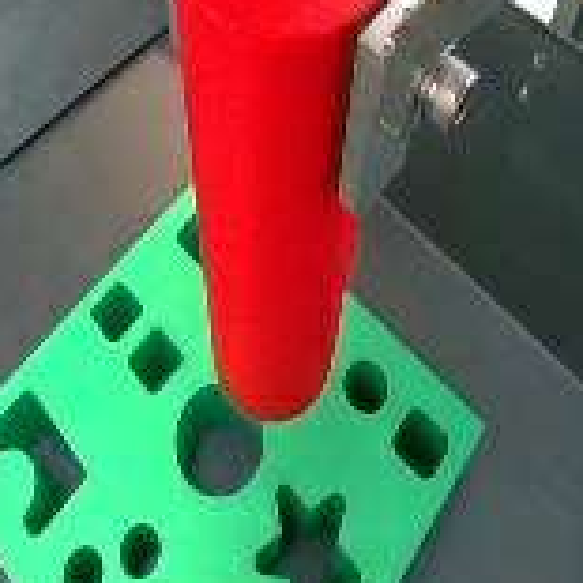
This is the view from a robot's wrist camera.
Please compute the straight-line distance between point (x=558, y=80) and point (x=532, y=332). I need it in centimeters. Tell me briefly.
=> The direct distance between point (x=558, y=80) and point (x=532, y=332) works out to 14.8 cm.
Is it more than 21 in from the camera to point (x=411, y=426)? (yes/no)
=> no
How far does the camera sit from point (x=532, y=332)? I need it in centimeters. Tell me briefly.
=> From the lens, point (x=532, y=332) is about 43.4 cm away.
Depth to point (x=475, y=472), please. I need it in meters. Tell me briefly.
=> Along the camera's viewing axis, point (x=475, y=472) is 0.397 m out.
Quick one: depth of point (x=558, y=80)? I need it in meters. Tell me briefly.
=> Along the camera's viewing axis, point (x=558, y=80) is 0.339 m out.
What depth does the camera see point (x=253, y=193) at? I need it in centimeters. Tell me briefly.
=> Point (x=253, y=193) appears at a camera distance of 13.4 cm.
